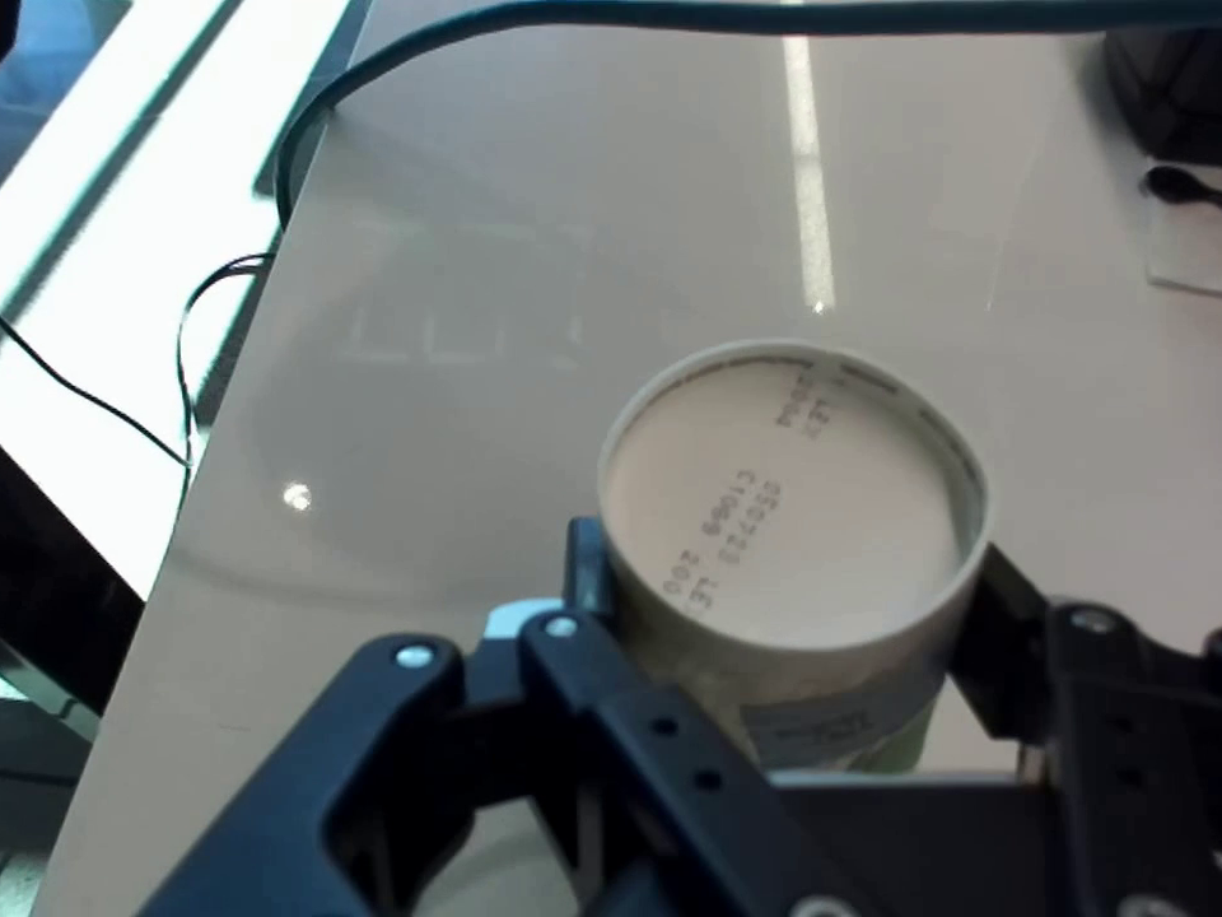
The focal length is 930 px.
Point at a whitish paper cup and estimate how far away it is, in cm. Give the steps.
Pixel: (788, 510)
Edge pixels: (630, 402), (945, 670)
Size in pixels = sqrt((945 - 630)**2 + (670 - 402)**2) = 414 px
True size ~ 6.5 cm
Distance = focal length * true size / size in pixels = 930 * 6.5 / 414 = 14.6 cm
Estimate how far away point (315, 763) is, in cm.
9.7
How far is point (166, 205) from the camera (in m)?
1.659
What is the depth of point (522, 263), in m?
0.368
